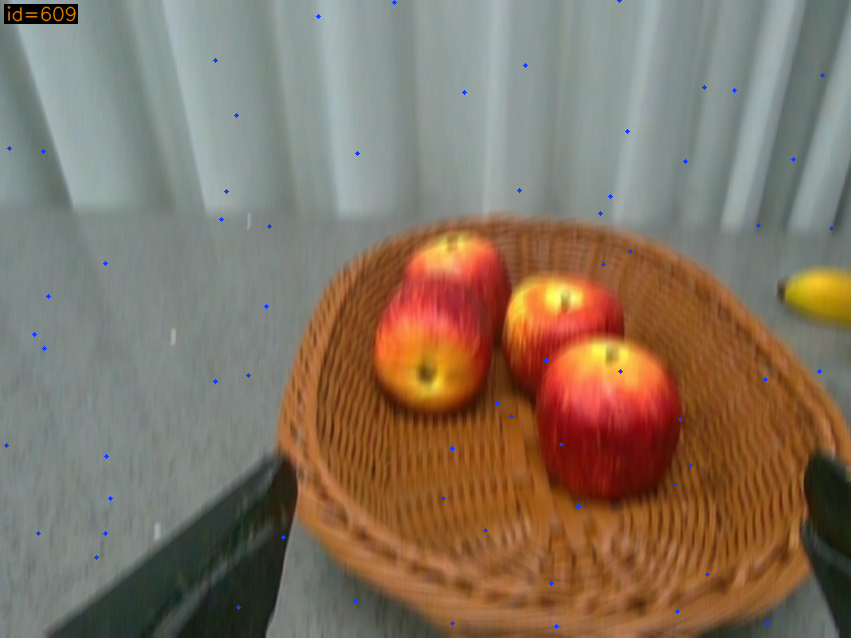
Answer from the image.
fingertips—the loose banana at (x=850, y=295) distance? Around 446 millimeters.
